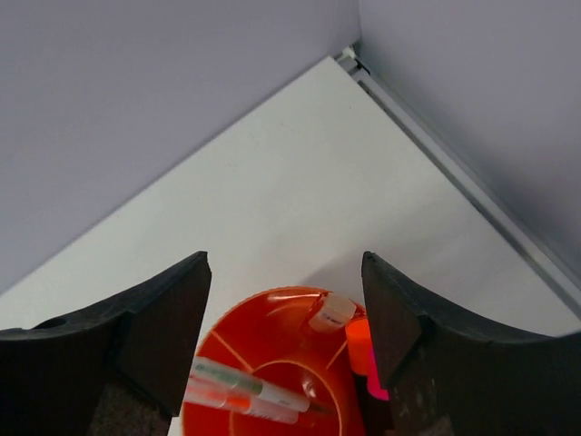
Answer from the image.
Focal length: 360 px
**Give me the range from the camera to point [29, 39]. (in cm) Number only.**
23

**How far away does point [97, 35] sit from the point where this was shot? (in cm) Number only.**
25

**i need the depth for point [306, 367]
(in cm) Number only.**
19

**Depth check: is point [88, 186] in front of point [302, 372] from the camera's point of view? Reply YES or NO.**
NO

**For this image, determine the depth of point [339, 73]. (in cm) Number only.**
38

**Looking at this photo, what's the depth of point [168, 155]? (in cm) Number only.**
37

